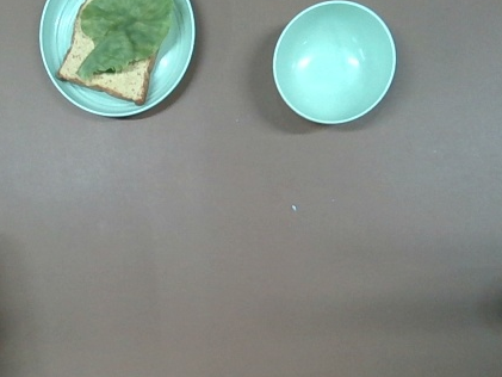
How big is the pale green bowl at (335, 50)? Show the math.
Physical span ≈ 13.6 cm
Opposite edges: (292, 19), (376, 104)
Span in the image = √((376 − 292)² + (104 − 19)²) = 120 px
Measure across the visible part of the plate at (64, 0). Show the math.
Physical span ≈ 19.8 cm
Opposite edges: (39, 37), (194, 37)
Span in the image = 194 − 39 = 155 px
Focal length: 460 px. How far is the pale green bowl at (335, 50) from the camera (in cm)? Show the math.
Distance from the camera = focal length × physical span ÷ span in the image = 460 × 13.6 ÷ 120 = 52.1 cm
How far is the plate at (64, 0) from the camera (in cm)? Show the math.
Distance from the camera = focal length × physical span ÷ span in the image = 460 × 19.8 ÷ 155 = 58.8 cm
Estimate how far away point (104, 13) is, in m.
0.564
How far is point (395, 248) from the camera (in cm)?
58.7
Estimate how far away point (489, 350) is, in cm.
58.8
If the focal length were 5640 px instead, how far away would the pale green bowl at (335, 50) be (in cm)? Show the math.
Distance from the camera = focal length × physical span ÷ span in the image = 5640 × 13.6 ÷ 120 = 639.2 cm
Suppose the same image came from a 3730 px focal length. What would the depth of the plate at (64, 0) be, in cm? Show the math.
Distance from the camera = focal length × physical span ÷ span in the image = 3730 × 19.8 ÷ 155 = 476.5 cm
